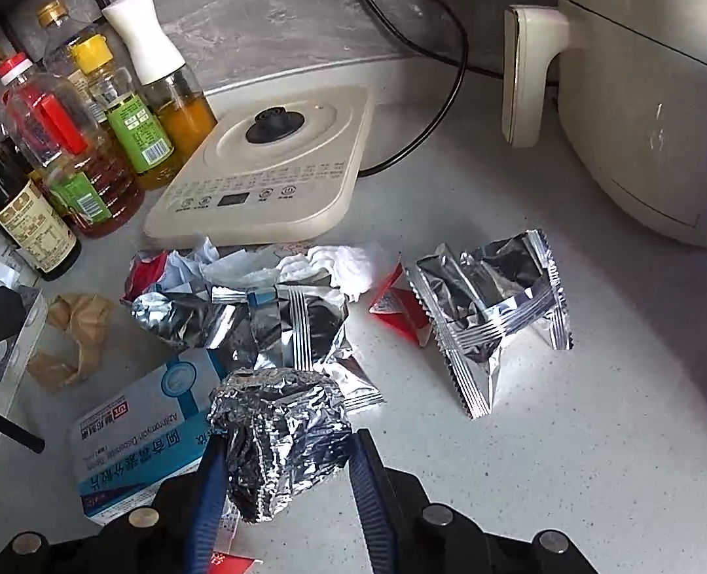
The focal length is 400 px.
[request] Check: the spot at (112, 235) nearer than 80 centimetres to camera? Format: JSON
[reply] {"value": true}
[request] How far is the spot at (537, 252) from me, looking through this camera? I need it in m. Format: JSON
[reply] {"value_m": 0.190}
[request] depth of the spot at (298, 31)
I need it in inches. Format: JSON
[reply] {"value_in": 14.3}
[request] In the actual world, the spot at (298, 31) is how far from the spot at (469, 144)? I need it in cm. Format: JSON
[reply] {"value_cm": 21.4}
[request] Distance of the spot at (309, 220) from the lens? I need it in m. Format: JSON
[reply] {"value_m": 0.253}
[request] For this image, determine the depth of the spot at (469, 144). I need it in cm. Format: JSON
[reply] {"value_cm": 32.8}
